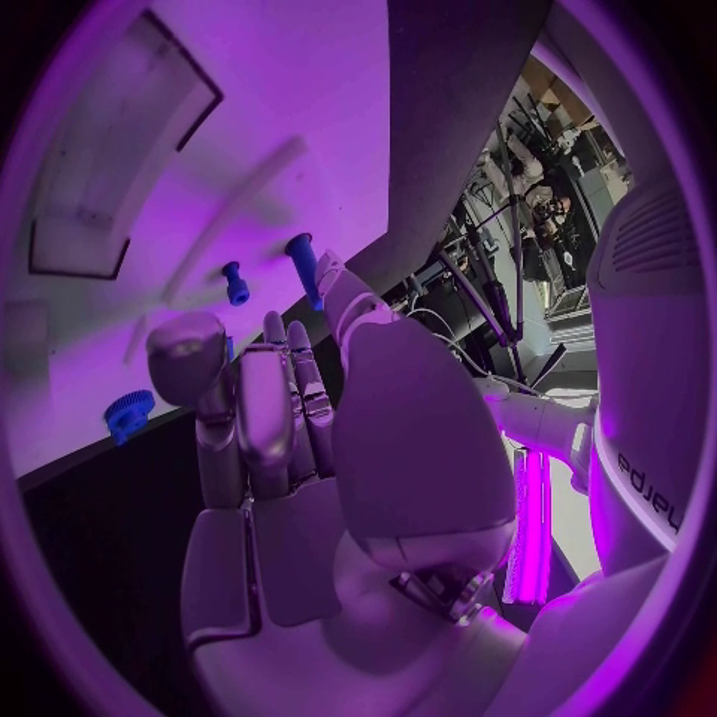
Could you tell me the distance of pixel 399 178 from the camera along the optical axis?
0.15m

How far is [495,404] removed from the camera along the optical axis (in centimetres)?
38.6

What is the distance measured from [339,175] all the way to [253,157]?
0.06 m

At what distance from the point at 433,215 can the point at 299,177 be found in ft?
0.83

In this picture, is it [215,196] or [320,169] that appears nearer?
[215,196]

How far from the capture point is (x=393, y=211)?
0.20 metres

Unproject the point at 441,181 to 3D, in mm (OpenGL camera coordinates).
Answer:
(103, 164, -185)

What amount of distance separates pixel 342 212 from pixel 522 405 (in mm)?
461

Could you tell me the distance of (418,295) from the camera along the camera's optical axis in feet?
3.91

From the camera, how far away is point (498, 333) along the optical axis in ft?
1.81

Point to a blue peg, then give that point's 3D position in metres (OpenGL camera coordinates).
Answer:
(305, 269), at (-0.033, 0.048, -0.131)

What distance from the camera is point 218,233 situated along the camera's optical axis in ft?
0.28

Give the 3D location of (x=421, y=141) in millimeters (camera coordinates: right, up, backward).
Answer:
(54, 136, -116)

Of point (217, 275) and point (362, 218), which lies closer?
point (217, 275)

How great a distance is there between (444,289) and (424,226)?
117.9cm

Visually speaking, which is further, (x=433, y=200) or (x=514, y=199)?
(x=514, y=199)

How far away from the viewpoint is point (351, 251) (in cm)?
22.4

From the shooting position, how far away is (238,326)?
19.2cm
